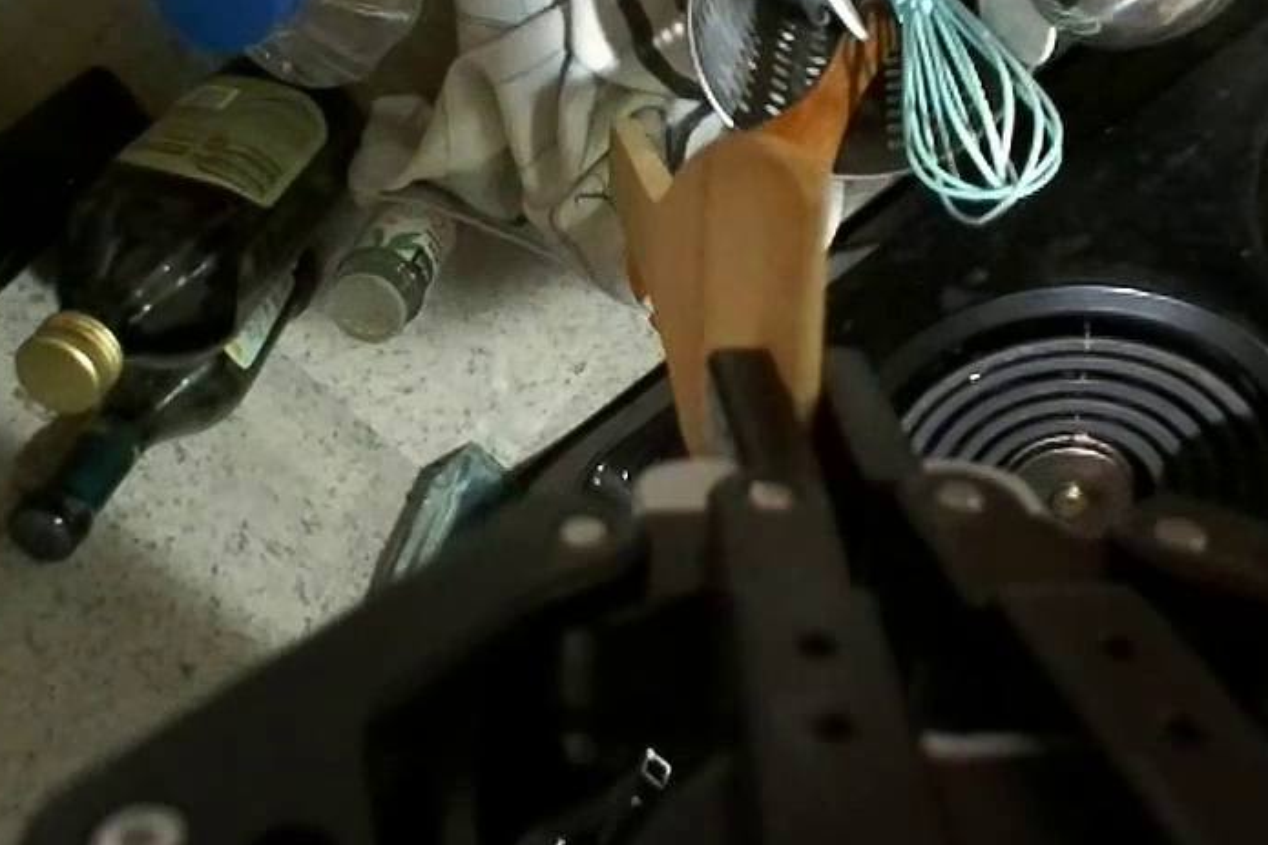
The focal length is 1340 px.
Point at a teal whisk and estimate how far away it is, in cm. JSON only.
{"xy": [978, 114], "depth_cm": 44.9}
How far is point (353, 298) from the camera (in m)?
0.648
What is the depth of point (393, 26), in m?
0.430
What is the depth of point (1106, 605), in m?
0.103
